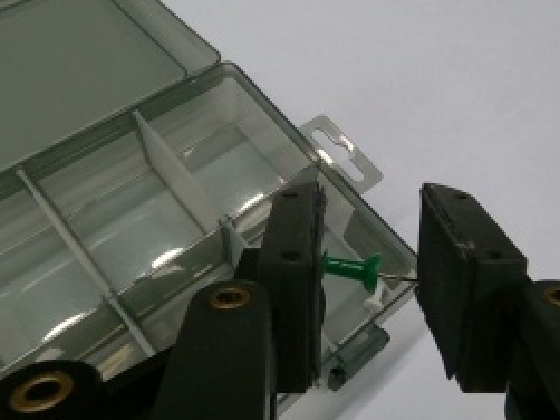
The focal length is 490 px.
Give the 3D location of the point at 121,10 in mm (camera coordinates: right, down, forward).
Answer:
(-83, -105, 271)

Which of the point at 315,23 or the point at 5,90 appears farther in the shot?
the point at 315,23

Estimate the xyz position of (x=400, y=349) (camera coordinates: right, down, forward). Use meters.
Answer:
(0.053, 0.062, 0.207)

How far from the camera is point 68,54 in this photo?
0.847 ft

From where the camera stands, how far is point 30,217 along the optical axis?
0.225 metres

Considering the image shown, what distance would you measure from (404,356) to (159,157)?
13.7cm

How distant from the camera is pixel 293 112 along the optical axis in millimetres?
262

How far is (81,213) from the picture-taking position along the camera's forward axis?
0.228 metres

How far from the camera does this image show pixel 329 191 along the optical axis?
209 millimetres

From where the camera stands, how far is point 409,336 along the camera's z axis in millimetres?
210

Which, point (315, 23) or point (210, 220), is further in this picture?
point (315, 23)

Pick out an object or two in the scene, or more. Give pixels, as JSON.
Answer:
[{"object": "green push pin", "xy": [349, 269]}]

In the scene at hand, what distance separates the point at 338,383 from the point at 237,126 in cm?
13.8

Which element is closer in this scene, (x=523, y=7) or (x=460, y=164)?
(x=460, y=164)

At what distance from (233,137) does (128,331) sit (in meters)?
0.106

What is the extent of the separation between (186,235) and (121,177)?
42 millimetres

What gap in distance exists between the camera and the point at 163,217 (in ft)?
0.753

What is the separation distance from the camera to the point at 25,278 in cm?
21.4
